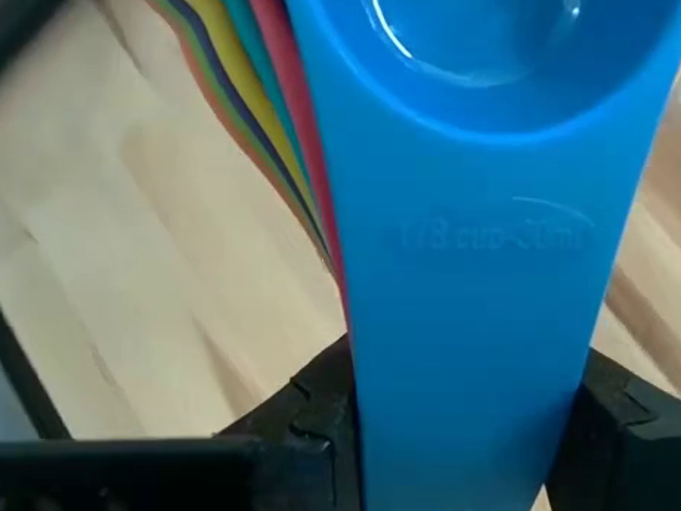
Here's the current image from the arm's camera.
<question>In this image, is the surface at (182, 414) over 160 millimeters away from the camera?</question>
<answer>Yes</answer>
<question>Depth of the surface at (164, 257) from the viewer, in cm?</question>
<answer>31.7</answer>
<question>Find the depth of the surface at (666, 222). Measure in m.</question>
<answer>0.212</answer>
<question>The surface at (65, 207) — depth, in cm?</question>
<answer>34.8</answer>
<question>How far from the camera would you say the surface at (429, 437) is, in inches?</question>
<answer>3.0</answer>
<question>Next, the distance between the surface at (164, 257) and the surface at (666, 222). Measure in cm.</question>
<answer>28.7</answer>
